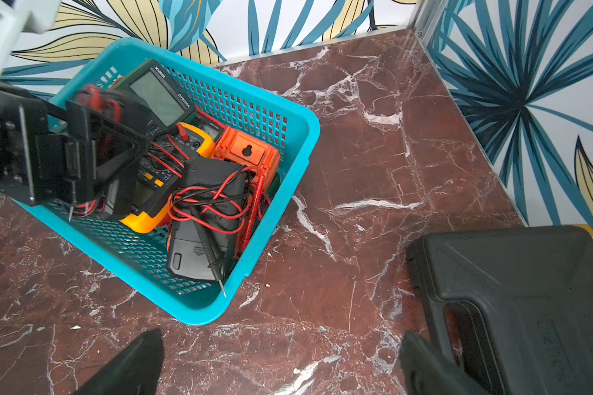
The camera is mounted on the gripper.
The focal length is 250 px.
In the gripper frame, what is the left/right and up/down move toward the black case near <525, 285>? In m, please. Right by 0.26 m / down by 0.10 m.
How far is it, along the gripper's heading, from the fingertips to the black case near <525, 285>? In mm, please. 138 mm.
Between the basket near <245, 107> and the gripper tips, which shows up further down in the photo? The gripper tips.
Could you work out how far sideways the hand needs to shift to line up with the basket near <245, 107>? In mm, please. Left by 48 mm.
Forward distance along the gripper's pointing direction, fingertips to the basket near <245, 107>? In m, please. 0.31 m.
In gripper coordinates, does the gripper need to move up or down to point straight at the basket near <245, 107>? Up.
